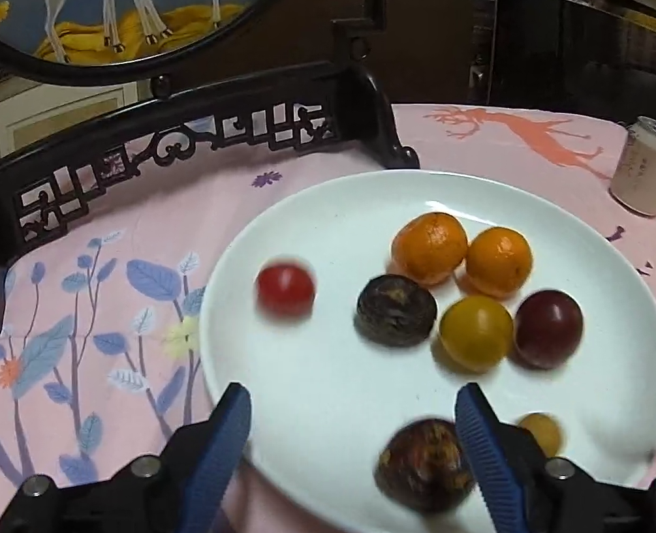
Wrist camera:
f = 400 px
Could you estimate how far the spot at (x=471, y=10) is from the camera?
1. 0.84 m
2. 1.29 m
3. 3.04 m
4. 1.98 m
1. 0.84 m

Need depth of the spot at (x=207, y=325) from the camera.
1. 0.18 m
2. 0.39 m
1. 0.18 m

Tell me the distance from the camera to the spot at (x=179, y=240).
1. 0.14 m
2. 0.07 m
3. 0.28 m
3. 0.28 m

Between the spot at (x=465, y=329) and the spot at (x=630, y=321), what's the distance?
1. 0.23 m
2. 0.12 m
2. 0.12 m

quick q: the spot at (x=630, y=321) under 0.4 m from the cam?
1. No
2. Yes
2. Yes

